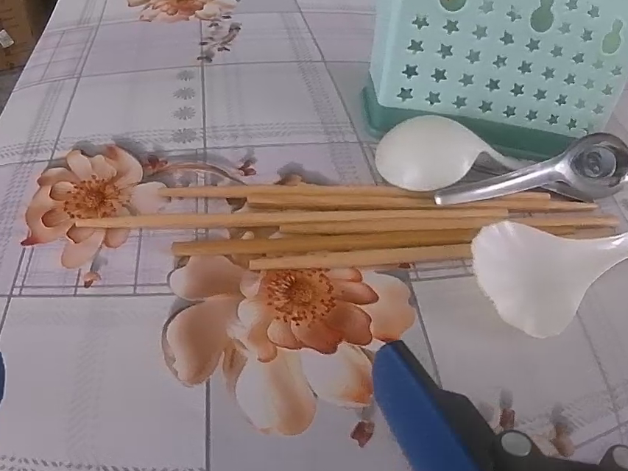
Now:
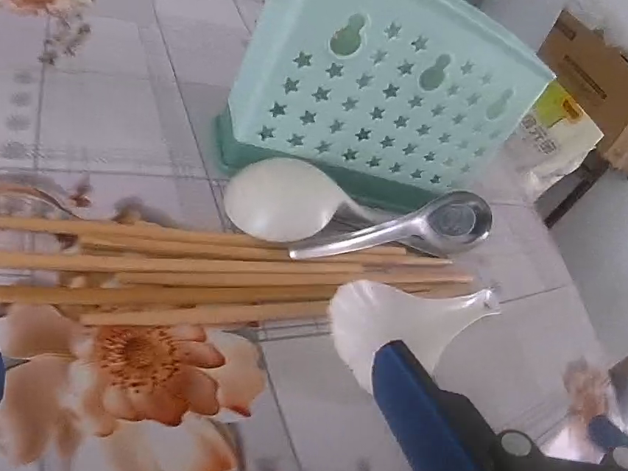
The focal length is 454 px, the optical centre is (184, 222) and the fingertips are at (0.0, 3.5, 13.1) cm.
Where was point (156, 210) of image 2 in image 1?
[314, 172]
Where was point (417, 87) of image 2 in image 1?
[530, 31]
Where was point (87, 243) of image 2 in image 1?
[253, 203]
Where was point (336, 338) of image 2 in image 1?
[479, 275]
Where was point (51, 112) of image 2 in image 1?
[213, 100]
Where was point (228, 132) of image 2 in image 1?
[373, 99]
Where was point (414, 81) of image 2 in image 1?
[526, 25]
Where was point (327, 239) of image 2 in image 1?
[470, 186]
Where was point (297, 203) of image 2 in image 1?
[439, 155]
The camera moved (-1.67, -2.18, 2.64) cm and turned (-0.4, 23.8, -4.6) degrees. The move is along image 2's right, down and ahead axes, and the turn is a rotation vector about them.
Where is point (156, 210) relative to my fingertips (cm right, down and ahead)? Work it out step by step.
Same point in image 1: (314, 172)
Lens distortion: small
Corrected for the turn = (314, 172) rotated by (0.4, -23.8, 4.6) degrees = (125, 173)
Disparity in y = 173 - 210 = -37 px
Pixels from centre = 173 - 222 = -49 px
Depth = (focal length * move down - pixels from centre * move ahead) / disparity = (454 * (-2.18) - (-49) * 2.64) / (-37) = (-989.72 - (-129.36)) / (-37) = -860.36 / (-37) = 23.3 cm
Right of the camera = (x - centre x) * depth / focal length = (156 - 184) * 23.3 / 454 = -1.4 cm
Down from the camera = (y - centre y) * depth / focal length = (210 - 222) * 23.3 / 454 = -0.6 cm
From the fingertips = (right, down, depth) - fingertips = (-1.4, -0.6, 23.3) - (0.0, 3.5, 13.1) = (-1.4, -4.1, 10.2) cm
Between the fingers? no
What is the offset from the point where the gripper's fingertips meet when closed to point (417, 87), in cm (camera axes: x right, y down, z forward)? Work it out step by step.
Same point in image 1: (530, 31)
Lens distortion: too large to triangulate
Estimated depth ≈ 22.0 cm
Right of the camera ≈ 12.9 cm
Down from the camera ≈ -7.5 cm
From the fingertips = (right, down, depth) - fingertips = (12.9, -7.5, 22.0) - (0.0, 3.5, 13.1) = (12.9, -11.0, 8.9) cm
Between the fingers? no
